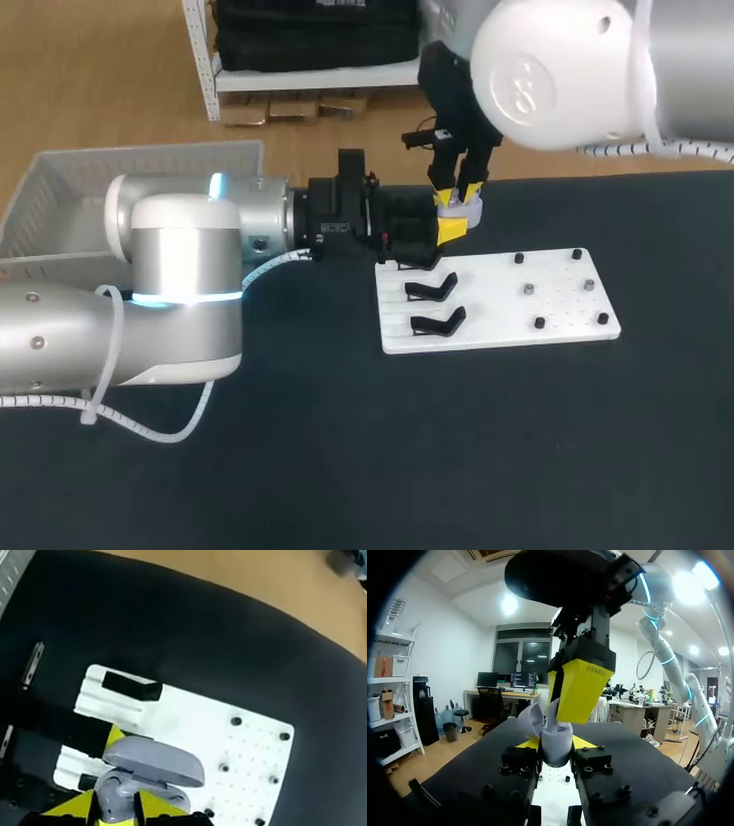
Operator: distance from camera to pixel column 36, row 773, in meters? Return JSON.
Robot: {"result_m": 0.259}
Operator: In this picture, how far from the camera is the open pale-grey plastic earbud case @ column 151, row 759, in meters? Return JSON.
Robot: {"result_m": 0.109}
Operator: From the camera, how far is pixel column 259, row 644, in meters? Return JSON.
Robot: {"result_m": 0.360}
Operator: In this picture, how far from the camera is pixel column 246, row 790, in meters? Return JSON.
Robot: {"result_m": 0.306}
